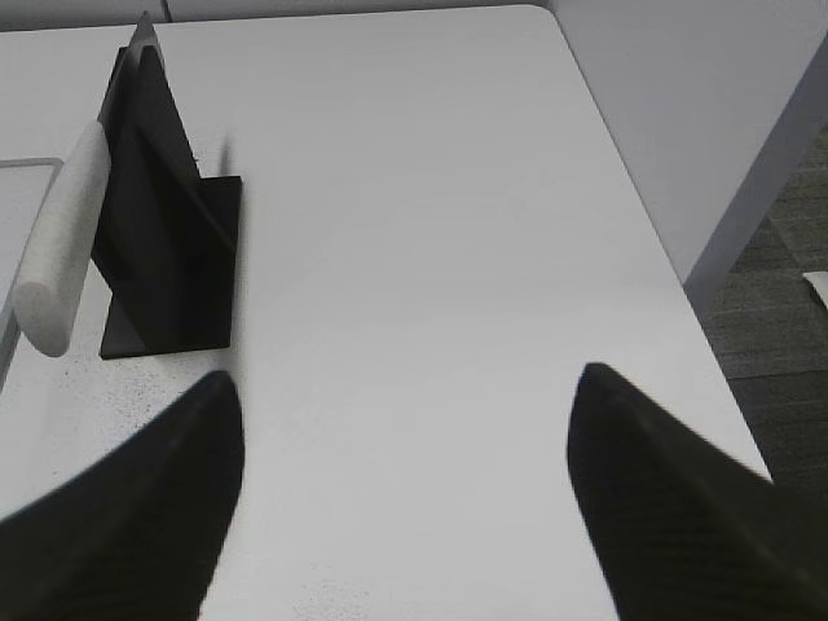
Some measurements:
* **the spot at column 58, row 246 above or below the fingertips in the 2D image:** above
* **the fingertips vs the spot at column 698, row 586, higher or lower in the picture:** higher
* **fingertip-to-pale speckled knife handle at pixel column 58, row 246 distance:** 206 mm
